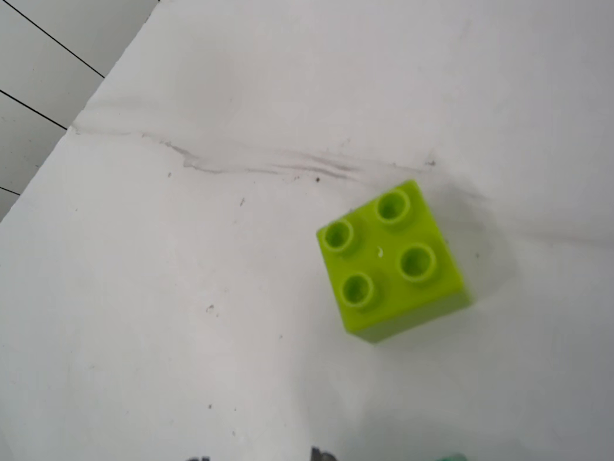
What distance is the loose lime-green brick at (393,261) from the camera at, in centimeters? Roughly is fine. The camera is 11 cm from the loose lime-green brick at (393,261).
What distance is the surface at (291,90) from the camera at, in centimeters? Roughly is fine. The camera is 18 cm from the surface at (291,90).
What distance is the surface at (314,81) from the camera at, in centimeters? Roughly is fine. The camera is 17 cm from the surface at (314,81).
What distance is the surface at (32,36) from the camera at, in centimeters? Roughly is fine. The camera is 30 cm from the surface at (32,36).
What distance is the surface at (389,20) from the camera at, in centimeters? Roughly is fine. The camera is 16 cm from the surface at (389,20).
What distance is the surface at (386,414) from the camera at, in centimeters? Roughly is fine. The camera is 11 cm from the surface at (386,414).
